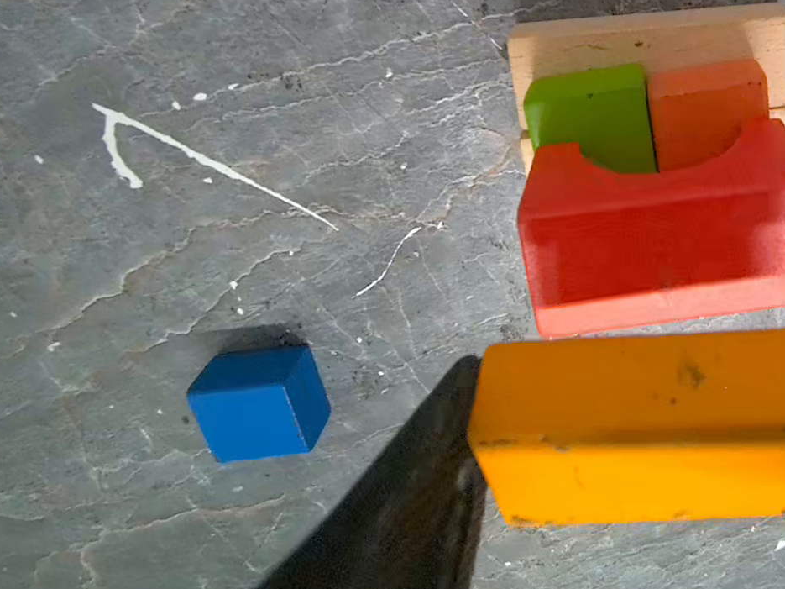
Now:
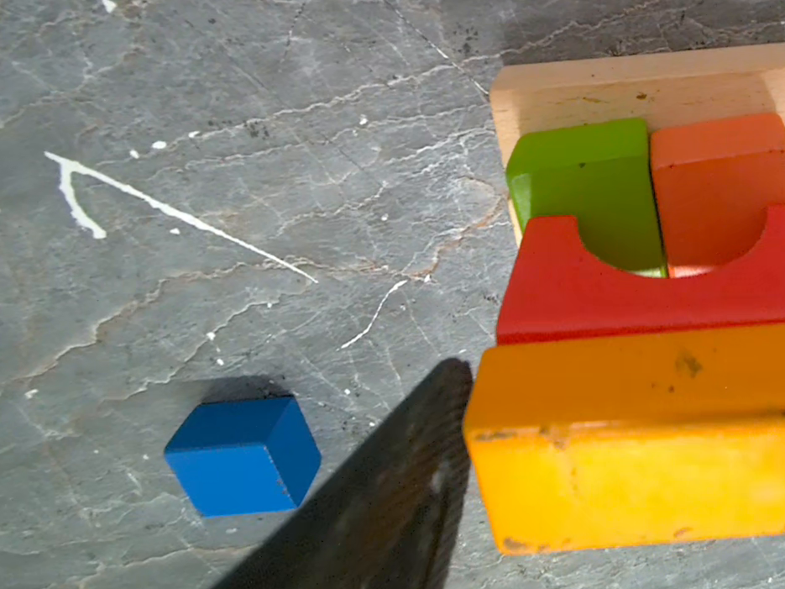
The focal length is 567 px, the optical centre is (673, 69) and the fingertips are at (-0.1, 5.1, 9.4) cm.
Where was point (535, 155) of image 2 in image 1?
[547, 92]
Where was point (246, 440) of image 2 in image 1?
[267, 381]
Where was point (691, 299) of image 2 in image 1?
[680, 187]
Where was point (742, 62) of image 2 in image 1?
[725, 16]
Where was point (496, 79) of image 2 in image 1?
[510, 34]
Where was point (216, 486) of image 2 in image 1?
[234, 429]
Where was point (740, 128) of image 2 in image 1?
[723, 68]
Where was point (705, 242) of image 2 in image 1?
[694, 155]
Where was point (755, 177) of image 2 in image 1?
[737, 106]
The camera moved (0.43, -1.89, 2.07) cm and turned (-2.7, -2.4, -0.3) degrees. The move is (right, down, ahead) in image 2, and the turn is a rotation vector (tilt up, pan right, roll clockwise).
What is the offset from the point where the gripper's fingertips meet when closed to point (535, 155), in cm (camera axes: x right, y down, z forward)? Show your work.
Same point in image 1: (547, 92)
Lens distortion: small
Corrected for the turn = (547, 92) rotated by (2.7, 2.4, 0.3) degrees = (572, 65)
Shift in y = 65 - 155 = -90 px
Pixels from centre = 65 - 69 = -4 px
Depth = (focal length * move down - pixels from centre * move ahead) / shift = (567 * (-1.89) - (-4) * 2.07) / (-90) = (-1071.63 - (-8.28)) / (-90) = -1063.35 / (-90) = 11.8 cm
Right of the camera = (x - centre x) * depth / focal length = (535 - 673) * 11.8 / 567 = -2.9 cm
Down from the camera = (y - centre y) * depth / focal length = (155 - 69) * 11.8 / 567 = 1.8 cm
From the fingertips = (right, down, depth) - fingertips = (-2.9, 1.8, 11.8) - (-0.1, 5.1, 9.4) = (-2.8, -3.3, 2.4) cm
Is that point where the fingertips would close? no
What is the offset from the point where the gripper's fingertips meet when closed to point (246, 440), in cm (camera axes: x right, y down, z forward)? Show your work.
Same point in image 1: (267, 381)
Lens distortion: small
Corrected for the turn = (267, 381) rotated by (2.7, 2.4, 0.3) degrees = (309, 337)
Shift in y = 337 - 440 = -103 px
Pixels from centre = 337 - 69 = 268 px
Depth = (focal length * move down - pixels from centre * move ahead) / shift = (567 * (-1.89) - 268 * 2.07) / (-103) = (-1071.63 - 554.76) / (-103) = -1626.39 / (-103) = 15.8 cm
Right of the camera ~ -12.0 cm
Down from the camera ~ 9.7 cm
From the fingertips = (right, down, depth) - fingertips = (-12.0, 9.7, 15.8) - (-0.1, 5.1, 9.4) = (-11.9, 4.6, 6.4) cm
Is that point where the fingertips would close? no
